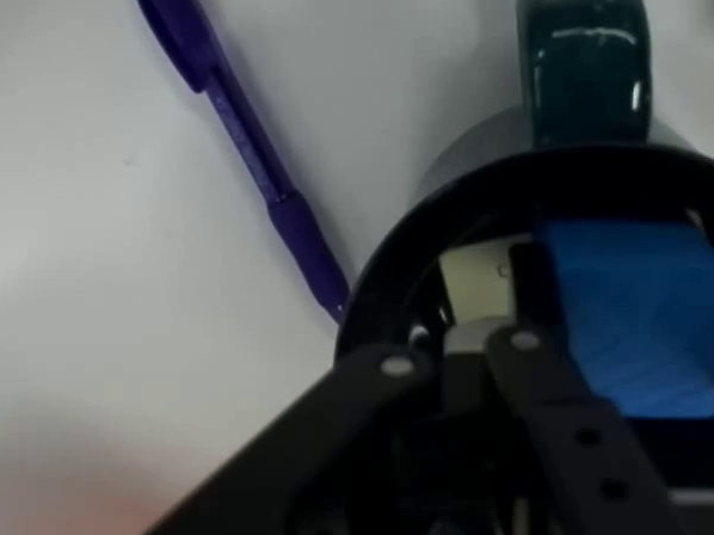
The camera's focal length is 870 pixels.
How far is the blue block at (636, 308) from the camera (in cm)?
16.0
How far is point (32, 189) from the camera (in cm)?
26.2
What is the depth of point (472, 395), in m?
0.122
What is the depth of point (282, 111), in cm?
25.5
